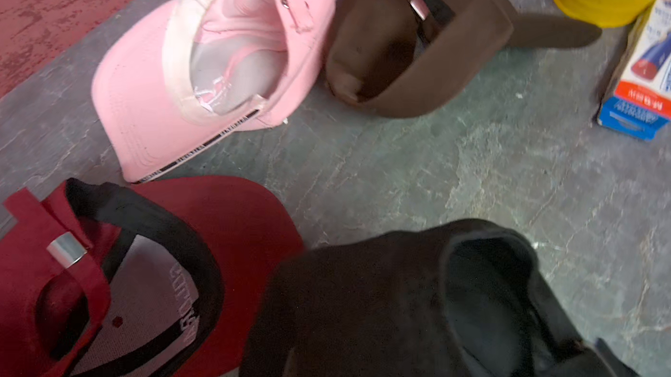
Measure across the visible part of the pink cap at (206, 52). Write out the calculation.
True span: about 17.0 cm
Opposite edges: (161, 6), (278, 124)
Span in the image = sqrt((278 - 161)^2 + (124 - 6)^2) = 166 px
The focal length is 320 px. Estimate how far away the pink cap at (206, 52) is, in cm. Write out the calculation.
Depth = focal length * true span / span in the image = 320 * 17.0 / 166 = 32.8 cm
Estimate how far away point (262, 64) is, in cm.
34.0
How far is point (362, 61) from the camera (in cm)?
30.9
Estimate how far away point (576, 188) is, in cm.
28.1
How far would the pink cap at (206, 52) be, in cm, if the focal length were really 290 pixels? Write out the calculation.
Depth = focal length * true span / span in the image = 290 * 17.0 / 166 = 29.7 cm
